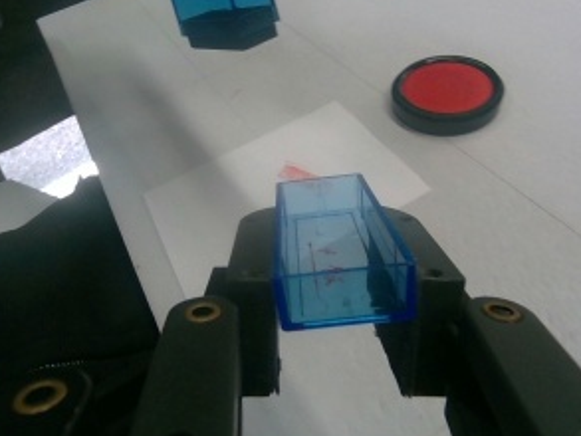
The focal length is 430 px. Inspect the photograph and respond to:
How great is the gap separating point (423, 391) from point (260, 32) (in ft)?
0.501

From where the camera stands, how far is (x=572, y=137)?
0.822ft

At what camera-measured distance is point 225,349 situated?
0.206ft

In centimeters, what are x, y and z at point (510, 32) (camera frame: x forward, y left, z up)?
(32.4, -16.6, 14.0)

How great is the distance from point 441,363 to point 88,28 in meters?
0.495

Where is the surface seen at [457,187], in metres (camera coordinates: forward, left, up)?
(0.243, -0.094, 0.017)

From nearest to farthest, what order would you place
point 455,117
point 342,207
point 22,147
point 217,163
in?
point 342,207, point 455,117, point 217,163, point 22,147

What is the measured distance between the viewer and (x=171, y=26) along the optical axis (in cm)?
42.1

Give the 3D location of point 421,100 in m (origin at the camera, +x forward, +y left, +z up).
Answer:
(0.275, -0.083, 0.075)

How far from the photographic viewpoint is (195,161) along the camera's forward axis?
0.965 feet

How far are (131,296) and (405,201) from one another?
16.1 centimetres

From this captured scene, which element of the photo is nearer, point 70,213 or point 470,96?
point 470,96

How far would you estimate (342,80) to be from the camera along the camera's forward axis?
0.322 m

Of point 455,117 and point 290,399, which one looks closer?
point 290,399

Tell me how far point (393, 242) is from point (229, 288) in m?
0.033

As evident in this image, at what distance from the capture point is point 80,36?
43.9 centimetres

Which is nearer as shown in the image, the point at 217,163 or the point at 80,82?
the point at 217,163

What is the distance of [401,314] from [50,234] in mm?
279

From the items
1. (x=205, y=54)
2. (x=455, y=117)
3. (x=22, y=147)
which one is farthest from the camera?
(x=22, y=147)

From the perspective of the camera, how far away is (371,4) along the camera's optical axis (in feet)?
1.258

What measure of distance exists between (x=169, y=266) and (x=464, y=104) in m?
0.202

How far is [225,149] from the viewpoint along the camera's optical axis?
11.67 inches

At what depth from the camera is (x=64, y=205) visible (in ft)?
1.049
